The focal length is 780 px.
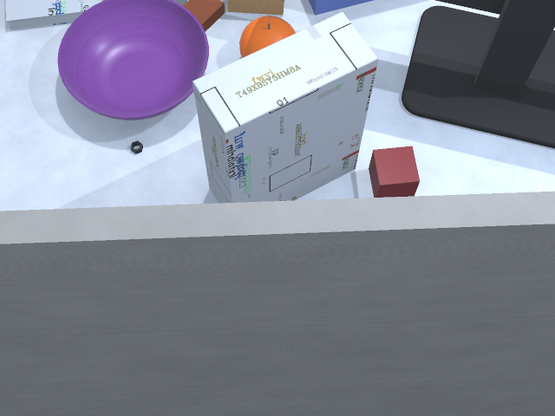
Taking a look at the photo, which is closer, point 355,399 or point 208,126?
point 208,126

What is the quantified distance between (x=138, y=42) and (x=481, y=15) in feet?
1.447

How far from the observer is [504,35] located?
85.7 centimetres

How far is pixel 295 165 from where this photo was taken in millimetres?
818

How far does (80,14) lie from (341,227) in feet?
2.240

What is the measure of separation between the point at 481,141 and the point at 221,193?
0.324m

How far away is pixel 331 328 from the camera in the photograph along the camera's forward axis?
1.966 feet

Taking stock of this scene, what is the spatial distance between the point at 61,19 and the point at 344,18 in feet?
1.419

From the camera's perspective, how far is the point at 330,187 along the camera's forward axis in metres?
0.905

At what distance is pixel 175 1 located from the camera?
999mm

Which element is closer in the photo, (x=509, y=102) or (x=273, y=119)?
(x=273, y=119)

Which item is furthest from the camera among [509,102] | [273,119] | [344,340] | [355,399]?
[509,102]

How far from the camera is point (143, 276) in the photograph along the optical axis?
47.9 centimetres

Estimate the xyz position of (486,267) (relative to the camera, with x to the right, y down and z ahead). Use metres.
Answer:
(0.132, 0.037, 0.490)

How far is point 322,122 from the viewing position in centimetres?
76.6

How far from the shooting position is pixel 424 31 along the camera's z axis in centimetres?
98.9

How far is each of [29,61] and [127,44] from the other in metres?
0.124

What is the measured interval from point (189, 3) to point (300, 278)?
1.960 feet

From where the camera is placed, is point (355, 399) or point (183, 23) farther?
point (183, 23)

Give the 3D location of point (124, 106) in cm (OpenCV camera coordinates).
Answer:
(-18.6, -12.4, 94.4)

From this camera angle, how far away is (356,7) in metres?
1.017

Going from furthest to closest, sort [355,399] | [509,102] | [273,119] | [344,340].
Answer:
[509,102] → [355,399] → [273,119] → [344,340]

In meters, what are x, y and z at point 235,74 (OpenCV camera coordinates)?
(-0.038, -0.122, 0.709)
